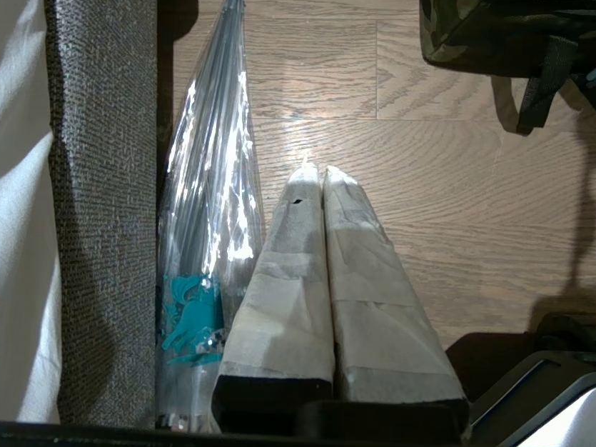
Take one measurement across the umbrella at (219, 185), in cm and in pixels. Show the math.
Physical size ~ 11.2 cm
Edge pixels: (165, 184), (258, 186)
Size in pixels = sqrt((258 - 165)**2 + (186 - 184)**2) = 93 px
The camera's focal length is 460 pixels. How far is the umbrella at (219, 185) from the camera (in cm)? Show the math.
Distance = focal length * physical size / size in pixels = 460 * 11.2 / 93 = 55.4 cm
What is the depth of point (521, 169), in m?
0.587
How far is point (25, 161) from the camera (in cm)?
24.4
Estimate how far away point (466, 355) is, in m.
0.585
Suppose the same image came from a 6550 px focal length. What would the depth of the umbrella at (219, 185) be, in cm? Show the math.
Distance = focal length * physical size / size in pixels = 6550 * 11.2 / 93 = 788.8 cm
